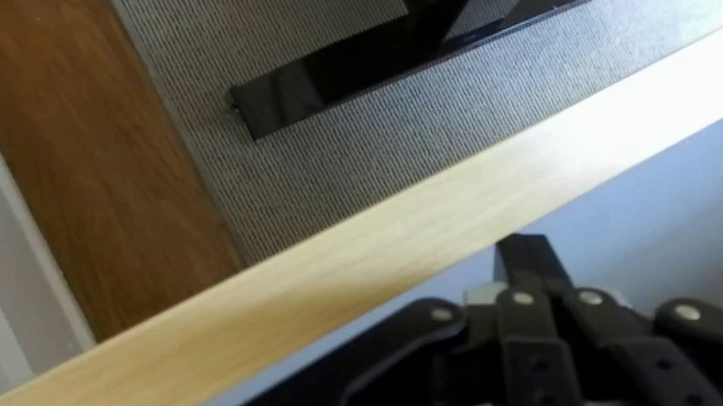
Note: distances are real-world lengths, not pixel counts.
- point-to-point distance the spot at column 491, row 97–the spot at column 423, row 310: 80.6 centimetres
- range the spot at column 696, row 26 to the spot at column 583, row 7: 20.0 centimetres
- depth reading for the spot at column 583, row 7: 91.1 centimetres
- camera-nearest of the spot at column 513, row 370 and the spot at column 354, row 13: the spot at column 513, row 370
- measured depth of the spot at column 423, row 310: 11.9 centimetres
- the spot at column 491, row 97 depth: 88.1 centimetres
